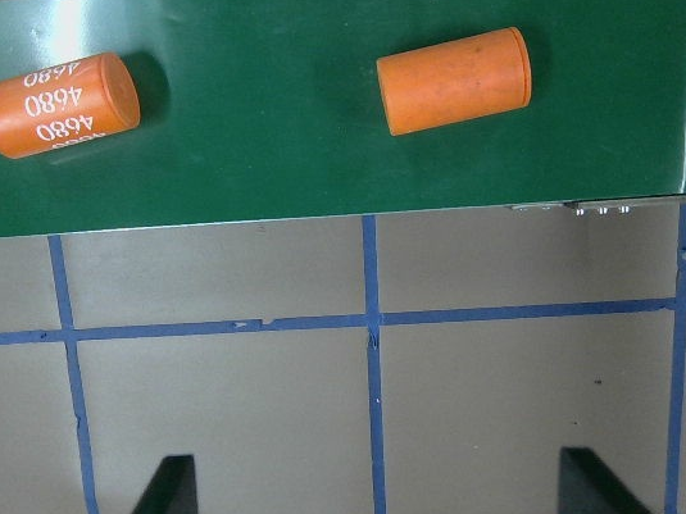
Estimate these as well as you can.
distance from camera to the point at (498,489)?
501 mm

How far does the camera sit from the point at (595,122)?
374 mm

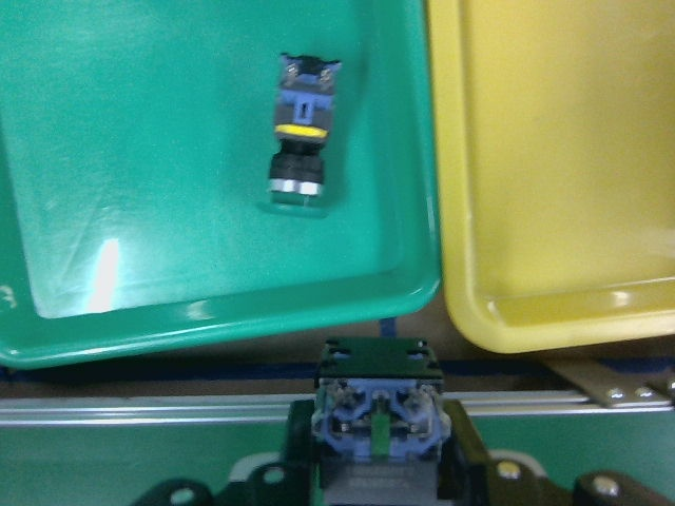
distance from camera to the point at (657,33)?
278 mm

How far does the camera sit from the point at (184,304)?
279 mm

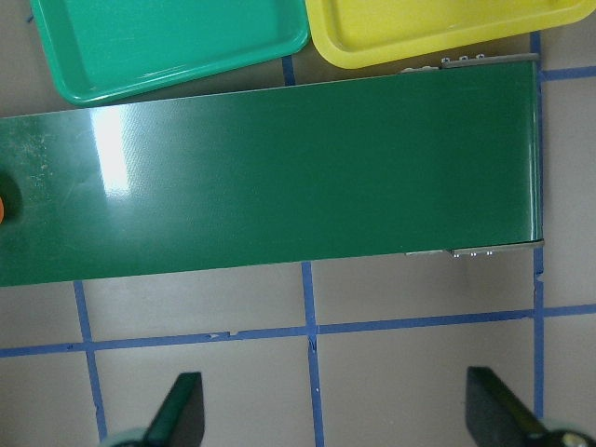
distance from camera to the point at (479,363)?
464 mm

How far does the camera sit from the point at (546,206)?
435 mm

